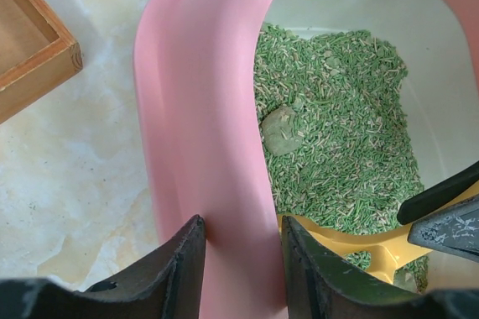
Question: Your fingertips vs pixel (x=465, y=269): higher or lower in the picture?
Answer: higher

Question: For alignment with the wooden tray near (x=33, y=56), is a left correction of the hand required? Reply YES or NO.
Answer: YES

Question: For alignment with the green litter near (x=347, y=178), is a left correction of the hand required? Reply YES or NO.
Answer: NO

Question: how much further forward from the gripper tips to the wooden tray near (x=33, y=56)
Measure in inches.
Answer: 3.3in

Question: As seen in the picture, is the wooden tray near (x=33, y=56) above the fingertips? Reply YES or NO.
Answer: YES

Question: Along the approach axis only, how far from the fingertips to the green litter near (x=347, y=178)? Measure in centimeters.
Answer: 9.8cm

